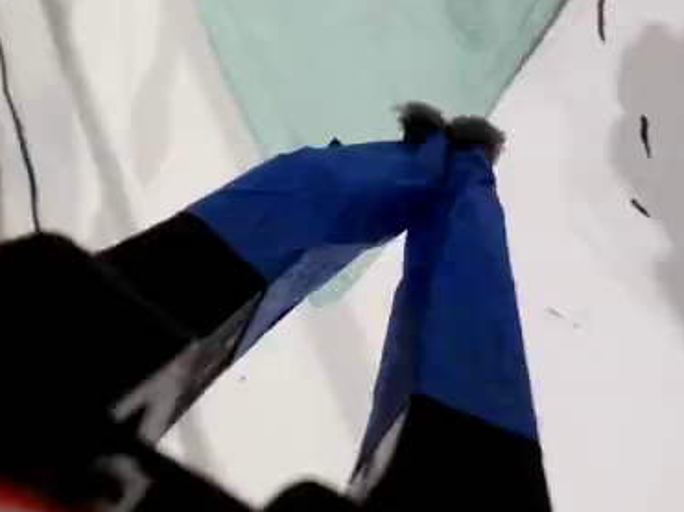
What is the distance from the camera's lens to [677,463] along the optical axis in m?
0.21

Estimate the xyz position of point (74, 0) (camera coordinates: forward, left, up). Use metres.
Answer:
(0.506, 0.146, 0.141)

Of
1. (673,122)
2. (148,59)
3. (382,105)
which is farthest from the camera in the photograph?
(148,59)

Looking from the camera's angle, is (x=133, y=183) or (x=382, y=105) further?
(x=133, y=183)

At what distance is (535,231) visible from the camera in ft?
0.80

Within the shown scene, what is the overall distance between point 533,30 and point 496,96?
0.074ft

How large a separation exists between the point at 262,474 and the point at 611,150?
226mm

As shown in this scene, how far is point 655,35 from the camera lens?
0.659ft

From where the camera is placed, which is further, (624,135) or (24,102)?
(24,102)

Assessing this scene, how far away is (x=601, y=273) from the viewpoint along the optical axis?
0.739 feet

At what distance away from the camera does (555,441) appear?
0.809ft

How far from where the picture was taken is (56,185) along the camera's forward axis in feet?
1.88

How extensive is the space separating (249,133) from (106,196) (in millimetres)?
157

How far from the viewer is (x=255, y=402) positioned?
38.2cm

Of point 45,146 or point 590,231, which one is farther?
point 45,146

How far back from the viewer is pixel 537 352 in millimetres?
248

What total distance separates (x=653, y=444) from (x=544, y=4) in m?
0.12

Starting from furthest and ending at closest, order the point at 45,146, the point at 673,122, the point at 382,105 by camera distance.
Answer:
the point at 45,146 → the point at 382,105 → the point at 673,122

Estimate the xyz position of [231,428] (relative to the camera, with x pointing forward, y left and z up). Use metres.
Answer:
(0.402, 0.047, -0.074)

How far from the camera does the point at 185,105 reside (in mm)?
409

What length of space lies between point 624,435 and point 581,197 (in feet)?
0.20

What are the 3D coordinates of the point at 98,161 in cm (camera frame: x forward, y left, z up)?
(50.1, 13.1, 5.2)

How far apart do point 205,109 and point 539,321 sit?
203 mm
